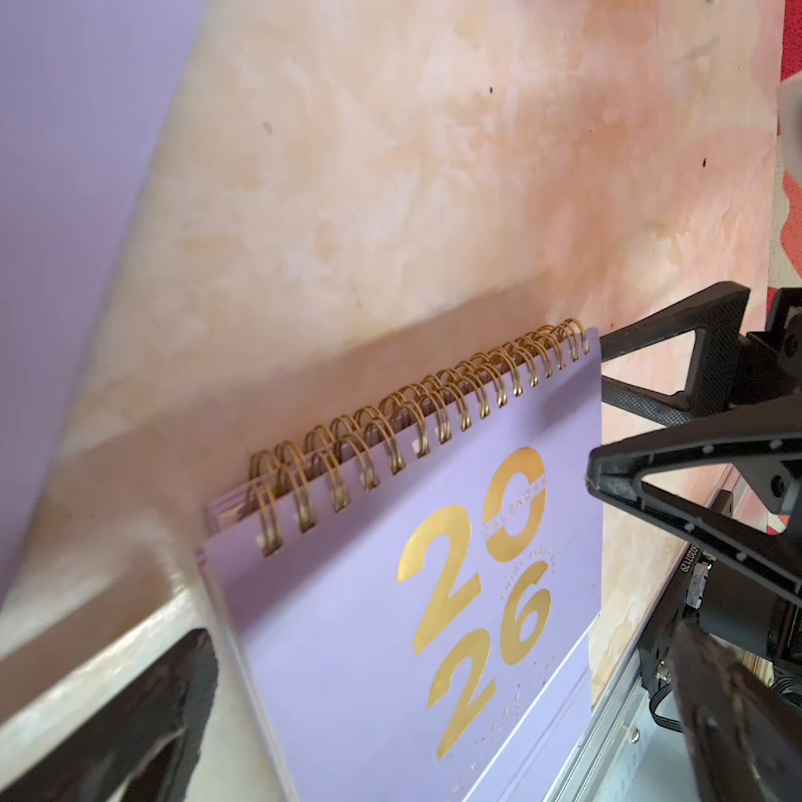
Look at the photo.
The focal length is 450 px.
The lilac calendar at column 402, row 555 lies roughly 26 mm from the fingertips.
The gap between the jaw tips and the lilac cover at column 326, row 616 is about 27 mm.
